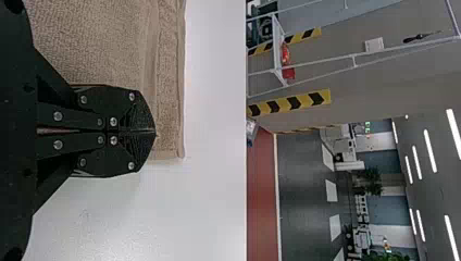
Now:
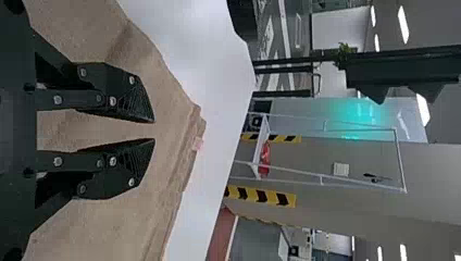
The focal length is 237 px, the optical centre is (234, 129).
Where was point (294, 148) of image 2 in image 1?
[315, 42]
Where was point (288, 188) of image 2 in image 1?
[320, 84]
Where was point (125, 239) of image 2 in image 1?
[109, 40]
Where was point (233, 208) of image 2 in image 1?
[268, 126]
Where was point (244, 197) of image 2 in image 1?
[276, 110]
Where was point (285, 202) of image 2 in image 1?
[320, 100]
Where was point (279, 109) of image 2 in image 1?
[288, 4]
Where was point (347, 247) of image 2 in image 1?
[390, 142]
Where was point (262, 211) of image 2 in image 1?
[298, 119]
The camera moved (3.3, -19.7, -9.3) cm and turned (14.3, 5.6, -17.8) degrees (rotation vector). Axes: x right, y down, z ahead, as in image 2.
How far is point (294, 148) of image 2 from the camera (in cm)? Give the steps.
Same point in image 1: (315, 42)
Lens distortion: small
Without the rotation = (315, 42) rotated by (-14.3, -5.6, 17.8) degrees = (299, 128)
Shift in y = 128 - 148 = -20 px
Pixels from centre = 128 - 129 = -1 px
Depth = (focal length * move down - pixels from centre * move ahead) / shift = (237 * (-19.7) - (-1) * (-9.3)) / (-20) = (-4668.9 - 9.3) / (-20) = -4678.2 / (-20) = 233.9 cm
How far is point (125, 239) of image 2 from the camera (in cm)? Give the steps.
Same point in image 1: (109, 40)
Lens distortion: small
Without the rotation = (109, 40) rotated by (-14.3, -5.6, 17.8) degrees = (114, 64)
Shift in y = 64 - 239 = -175 px
Pixels from centre = 64 - 129 = -65 px
Depth = (focal length * move down - pixels from centre * move ahead) / shift = (237 * (-19.7) - (-65) * (-9.3)) / (-175) = (-4668.9 - 604.5) / (-175) = -5273.4 / (-175) = 30.1 cm
